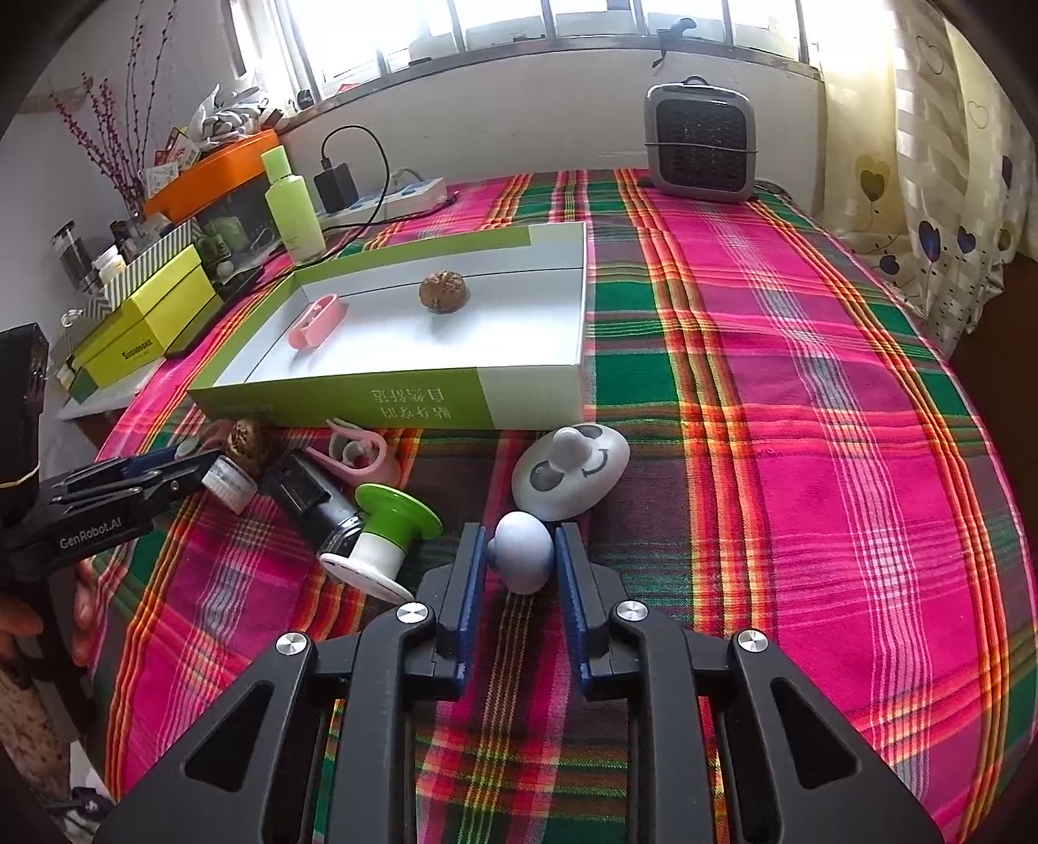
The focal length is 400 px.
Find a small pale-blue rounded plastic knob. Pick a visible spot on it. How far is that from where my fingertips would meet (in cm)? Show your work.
Where the fingertips would meet: pixel (519, 546), depth ≈ 12.9 cm
Small pale-blue rounded plastic knob: pixel (522, 551), depth ≈ 11.4 cm
Forward = object depth - fingertip depth = 11.4 - 12.9 = -1.5 cm
Right of the fingertips ≈ 0.1 cm
Down from the fingertips ≈ -0.3 cm
Distance = sqrt(forward^2 + right^2 + down^2) = sqrt((-1.5)^2 + 0.1^2 + (-0.3)^2) = 1.5 cm
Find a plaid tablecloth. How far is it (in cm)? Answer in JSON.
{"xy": [811, 389], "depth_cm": 15.5}
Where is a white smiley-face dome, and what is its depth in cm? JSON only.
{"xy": [571, 470], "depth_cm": 12.8}
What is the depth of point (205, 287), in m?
0.429
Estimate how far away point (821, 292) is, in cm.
20.6
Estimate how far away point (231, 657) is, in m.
0.117
